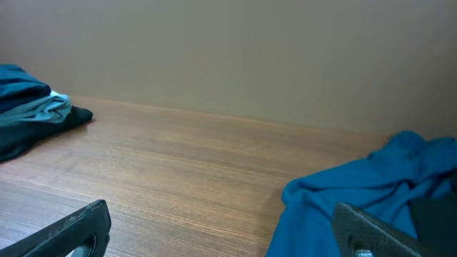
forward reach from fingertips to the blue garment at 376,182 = 0.23 metres
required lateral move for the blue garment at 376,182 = right
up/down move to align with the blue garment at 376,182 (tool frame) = 0.16 metres down
